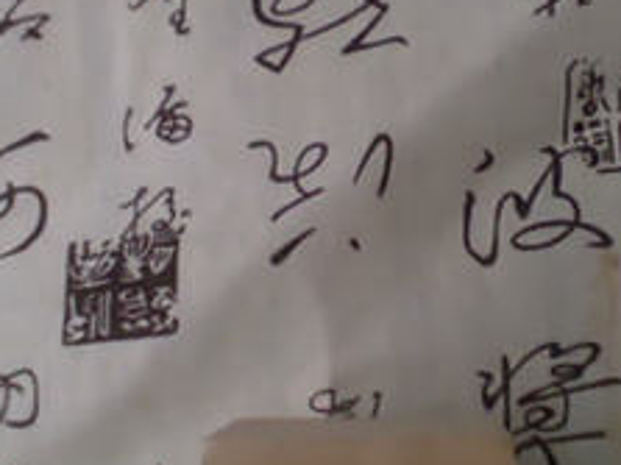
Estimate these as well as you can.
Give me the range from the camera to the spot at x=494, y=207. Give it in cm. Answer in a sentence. In this image, the depth of the spot at x=494, y=207 is roughly 33.2 centimetres.
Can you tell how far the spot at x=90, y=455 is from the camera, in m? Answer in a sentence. The spot at x=90, y=455 appears at a camera distance of 0.327 metres.
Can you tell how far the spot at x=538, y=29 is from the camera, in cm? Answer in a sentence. The range from the camera to the spot at x=538, y=29 is 33.4 centimetres.
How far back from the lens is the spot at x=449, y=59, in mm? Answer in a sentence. The spot at x=449, y=59 lies at roughly 334 millimetres from the camera.
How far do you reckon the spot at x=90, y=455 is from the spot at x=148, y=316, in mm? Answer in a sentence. As the crow flies, the spot at x=90, y=455 to the spot at x=148, y=316 is 38 millimetres.
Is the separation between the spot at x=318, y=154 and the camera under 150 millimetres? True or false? False
